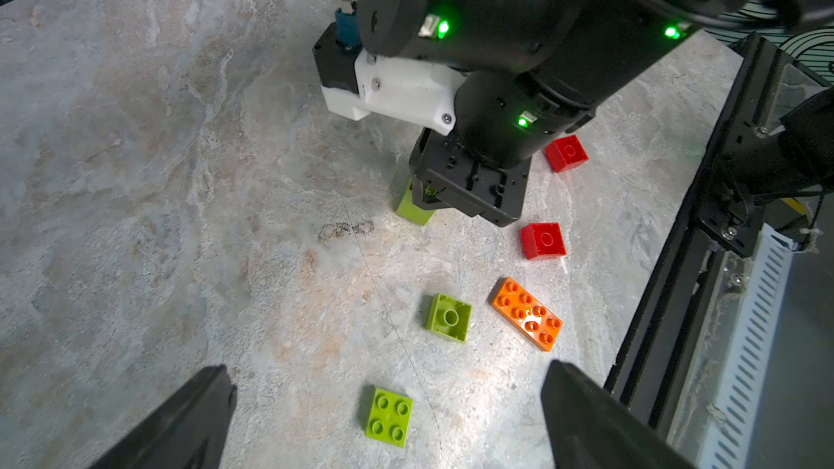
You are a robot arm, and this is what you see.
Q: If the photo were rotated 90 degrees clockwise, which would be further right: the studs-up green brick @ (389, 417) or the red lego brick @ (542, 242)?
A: the red lego brick
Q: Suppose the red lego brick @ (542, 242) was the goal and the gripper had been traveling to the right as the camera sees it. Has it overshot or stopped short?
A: stopped short
